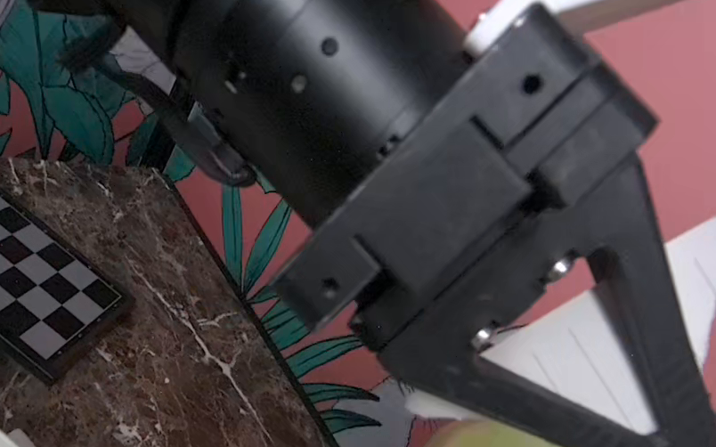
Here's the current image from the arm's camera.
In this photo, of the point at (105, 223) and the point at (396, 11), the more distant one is the point at (105, 223).
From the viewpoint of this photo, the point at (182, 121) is 16.3 cm away.
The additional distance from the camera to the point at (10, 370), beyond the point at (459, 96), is 40.9 cm.
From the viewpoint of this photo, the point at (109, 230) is 74.3 cm away.
